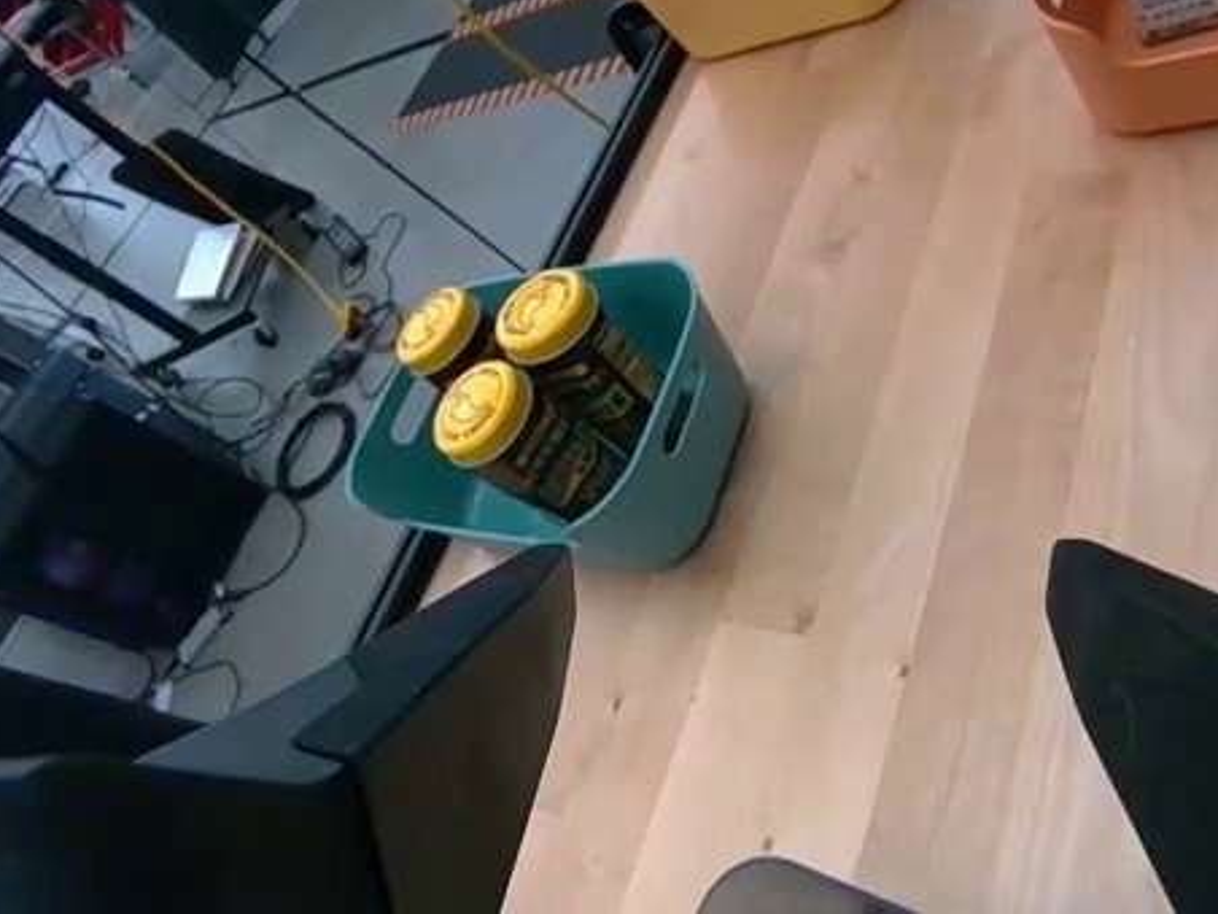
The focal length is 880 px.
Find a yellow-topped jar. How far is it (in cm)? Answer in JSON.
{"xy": [559, 335], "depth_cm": 39.3}
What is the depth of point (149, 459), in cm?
218.8
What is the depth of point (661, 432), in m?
0.380
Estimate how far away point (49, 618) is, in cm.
206.9
